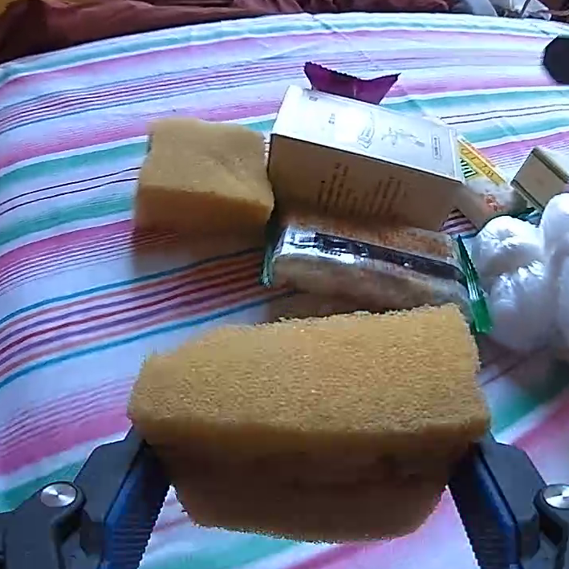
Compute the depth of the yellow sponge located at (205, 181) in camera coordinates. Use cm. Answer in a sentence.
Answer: The estimated depth of the yellow sponge located at (205, 181) from the camera is 21.9 centimeters.
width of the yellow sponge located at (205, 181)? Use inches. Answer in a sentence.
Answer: The yellow sponge located at (205, 181) measures 2.4 inches across.
